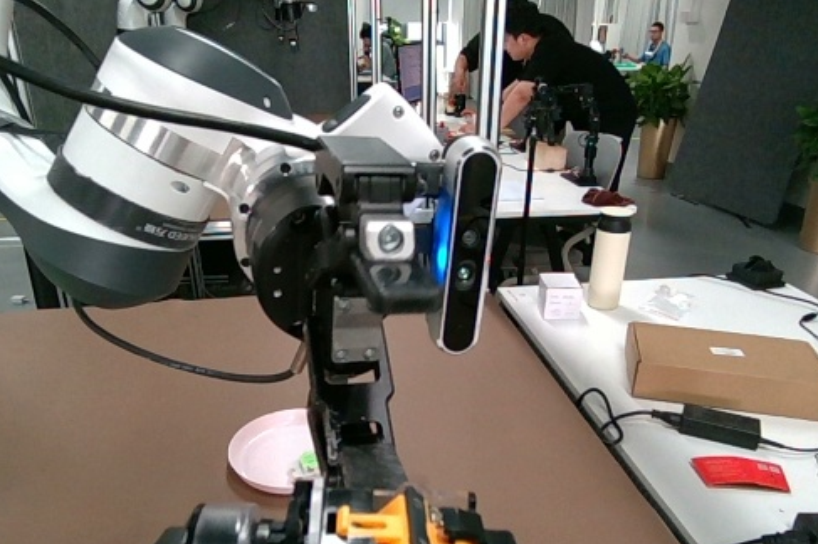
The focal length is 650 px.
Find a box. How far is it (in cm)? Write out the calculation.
Pixel: (560, 287)
Opposite edges: (540, 296), (582, 296)
Apparent span = 582 - 540 = 42 px
Real span: about 8.5 cm
Distance = focal length * real span / apparent span = 650 * 8.5 / 42 = 131.5 cm
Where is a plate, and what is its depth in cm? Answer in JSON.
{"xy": [269, 447], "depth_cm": 91.6}
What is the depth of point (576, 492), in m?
0.836
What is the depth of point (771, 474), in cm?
86.2
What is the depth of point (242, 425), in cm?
98.1
